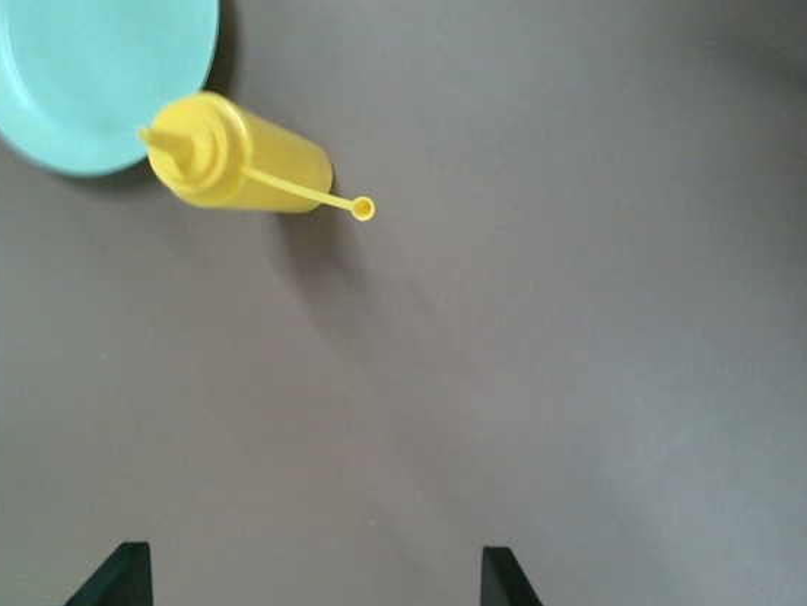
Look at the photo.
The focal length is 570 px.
Along the gripper's pointing direction, how far is the fingertip plane from the plate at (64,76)?
10in
In the gripper's own coordinates, how far up or down is the plate from its approach axis?
Up by 9in
For the fingertips to meet the yellow squeeze bottle, what sideways, vertical and forward/back shift is required?
Left by 2in, up by 5in and forward by 4in
What direction, left or right, puts the gripper in line with the plate?
Left
